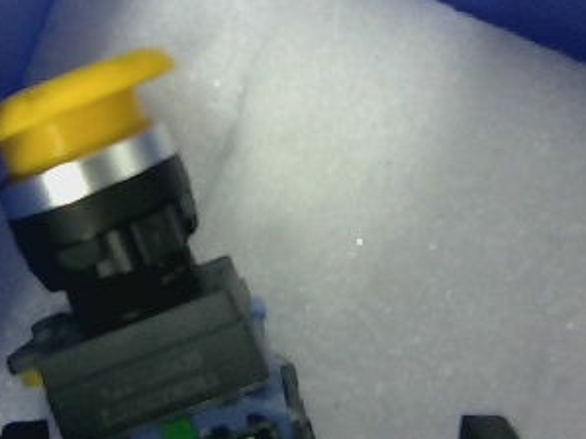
Q: From where this photo was taken, how far away is the spot at pixel (x=385, y=306)?
A: 199 millimetres
Q: From where this photo was taken, how far away is the spot at pixel (x=408, y=193)?
A: 195 millimetres
Q: From where this photo was taken, how far away is the spot at pixel (x=22, y=0)?
A: 164 millimetres
Q: From where this photo was taken, how far away is the spot at pixel (x=559, y=398)?
A: 203 millimetres
